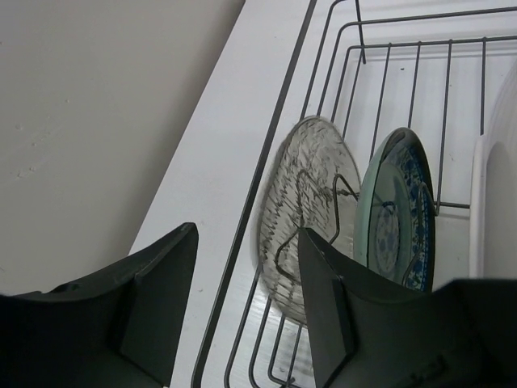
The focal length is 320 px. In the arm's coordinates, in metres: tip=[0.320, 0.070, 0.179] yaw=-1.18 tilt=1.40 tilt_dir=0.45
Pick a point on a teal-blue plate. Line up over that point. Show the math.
Teal-blue plate: pixel (401, 214)
Spot straight below the gripper: (307, 300)
Offset right in the picture ≈ 0.082 m
Offset up in the picture ≈ 0.040 m
Picture right, in the arm's axes = (cos(yaw), sin(yaw)) = (cos(-1.18), sin(-1.18)) = (0.381, -0.925)
Picture up, in the arm's axes = (-sin(yaw), cos(yaw)) = (0.925, 0.381)
Move = offset right * picture right + offset up * picture up = 0.082 * (0.381, -0.925) + 0.040 * (0.925, 0.381) = (0.068, -0.061) m
New position = tip + move = (0.320, 0.070) + (0.068, -0.061) = (0.388, 0.009) m
Distance to move = sqrt(0.068^2 + (-0.061)^2) = 0.091 m
Lined up before moving (within 0.02 m)? 0.091 >= 0.02, so no
